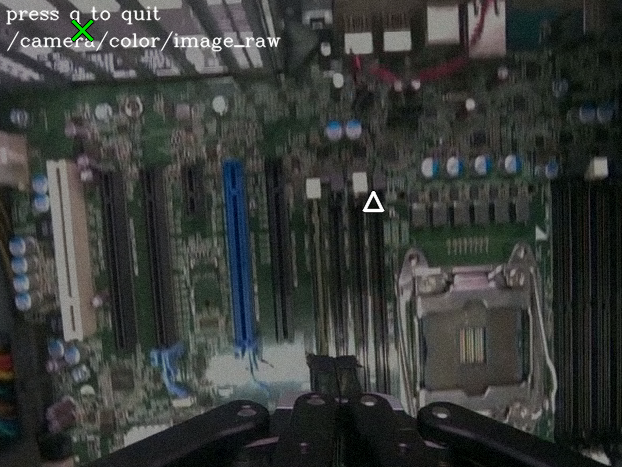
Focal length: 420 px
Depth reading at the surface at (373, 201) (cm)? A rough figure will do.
21
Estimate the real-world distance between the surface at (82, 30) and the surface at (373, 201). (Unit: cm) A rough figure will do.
14
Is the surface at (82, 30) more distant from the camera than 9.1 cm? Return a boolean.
true
